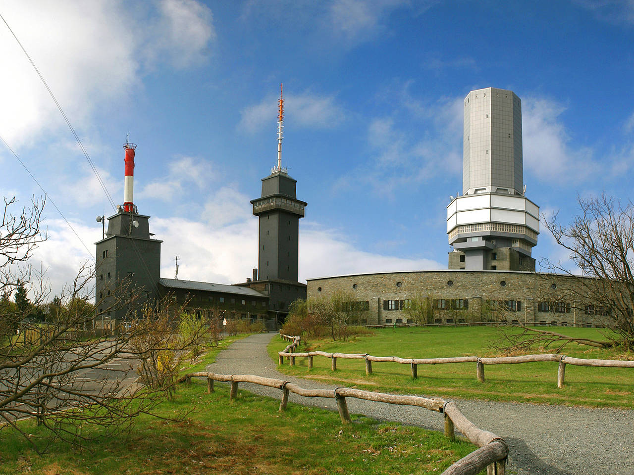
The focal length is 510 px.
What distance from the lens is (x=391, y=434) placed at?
317 inches

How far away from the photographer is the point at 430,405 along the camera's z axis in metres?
7.48

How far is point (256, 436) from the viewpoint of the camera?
27.2 ft

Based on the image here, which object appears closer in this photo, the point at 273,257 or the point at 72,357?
the point at 72,357

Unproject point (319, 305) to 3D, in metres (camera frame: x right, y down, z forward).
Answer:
(0.21, 6.54, 49.47)

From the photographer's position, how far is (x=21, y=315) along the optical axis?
6.63 metres

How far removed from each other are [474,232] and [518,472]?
61113 millimetres

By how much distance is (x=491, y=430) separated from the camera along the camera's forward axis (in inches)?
324

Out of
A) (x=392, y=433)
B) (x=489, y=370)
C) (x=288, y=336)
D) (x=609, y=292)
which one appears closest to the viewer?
(x=392, y=433)

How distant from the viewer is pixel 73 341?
6.50 metres

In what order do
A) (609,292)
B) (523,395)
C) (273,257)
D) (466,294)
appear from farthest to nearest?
(273,257), (466,294), (609,292), (523,395)

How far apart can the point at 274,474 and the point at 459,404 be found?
5242mm

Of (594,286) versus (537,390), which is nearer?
(537,390)

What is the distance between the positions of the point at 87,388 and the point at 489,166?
58.8m

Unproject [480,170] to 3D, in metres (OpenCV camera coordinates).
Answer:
(20.51, -8.43, 64.69)

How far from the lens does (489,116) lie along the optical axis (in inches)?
2502

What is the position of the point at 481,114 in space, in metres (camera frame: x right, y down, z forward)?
(20.47, -15.41, 64.19)

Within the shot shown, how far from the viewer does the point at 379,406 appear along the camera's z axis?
10656mm

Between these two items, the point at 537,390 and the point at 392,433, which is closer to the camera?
the point at 392,433

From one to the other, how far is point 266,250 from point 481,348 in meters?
43.6

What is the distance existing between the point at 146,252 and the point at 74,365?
1699 inches

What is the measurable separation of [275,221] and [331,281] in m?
12.8

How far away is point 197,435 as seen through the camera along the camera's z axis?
323 inches
